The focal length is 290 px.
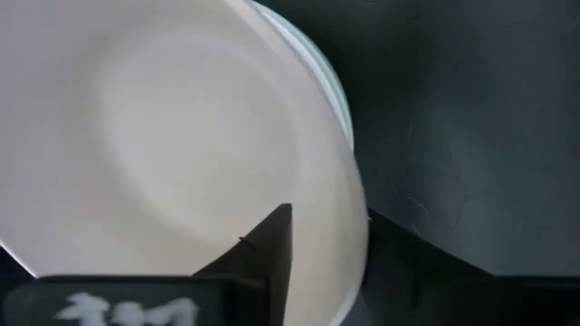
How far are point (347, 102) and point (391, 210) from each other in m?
0.091

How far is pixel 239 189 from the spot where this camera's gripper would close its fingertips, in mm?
65

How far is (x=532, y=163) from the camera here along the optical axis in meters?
0.182

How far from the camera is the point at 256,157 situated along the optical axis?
0.508 feet

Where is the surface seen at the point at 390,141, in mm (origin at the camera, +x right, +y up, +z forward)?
(70, 15, 203)

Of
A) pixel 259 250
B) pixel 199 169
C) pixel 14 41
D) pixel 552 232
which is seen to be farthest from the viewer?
pixel 552 232

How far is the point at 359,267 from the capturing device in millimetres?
87

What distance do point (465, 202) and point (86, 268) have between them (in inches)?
9.36

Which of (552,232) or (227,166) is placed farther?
(552,232)

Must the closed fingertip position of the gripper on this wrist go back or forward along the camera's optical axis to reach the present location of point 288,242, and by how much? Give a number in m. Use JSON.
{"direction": "back", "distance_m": 0.029}

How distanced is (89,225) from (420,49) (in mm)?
213

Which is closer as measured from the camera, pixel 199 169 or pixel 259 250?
pixel 259 250

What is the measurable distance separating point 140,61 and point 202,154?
0.056 m

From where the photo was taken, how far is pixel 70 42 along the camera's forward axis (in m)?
0.127

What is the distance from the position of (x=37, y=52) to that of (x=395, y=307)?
0.166 meters

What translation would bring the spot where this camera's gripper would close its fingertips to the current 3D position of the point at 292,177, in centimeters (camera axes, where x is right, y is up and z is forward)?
(-1.0, 1.1, 4.2)

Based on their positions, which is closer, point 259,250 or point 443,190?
point 259,250

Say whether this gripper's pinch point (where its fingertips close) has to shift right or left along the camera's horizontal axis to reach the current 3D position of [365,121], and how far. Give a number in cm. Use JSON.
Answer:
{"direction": "right", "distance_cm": 4.2}

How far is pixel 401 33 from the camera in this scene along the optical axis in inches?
6.87

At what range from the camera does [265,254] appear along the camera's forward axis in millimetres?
65

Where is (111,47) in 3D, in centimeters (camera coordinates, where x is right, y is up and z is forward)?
(-8.5, 5.5, 13.6)

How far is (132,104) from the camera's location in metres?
0.154

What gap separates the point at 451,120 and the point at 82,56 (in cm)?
20.9

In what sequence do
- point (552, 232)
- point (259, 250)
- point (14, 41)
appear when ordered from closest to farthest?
point (259, 250) → point (14, 41) → point (552, 232)

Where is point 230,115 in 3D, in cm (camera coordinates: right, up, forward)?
(-3.1, 2.5, 15.1)

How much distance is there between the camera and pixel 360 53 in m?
0.186

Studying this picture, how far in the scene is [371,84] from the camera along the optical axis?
0.629ft
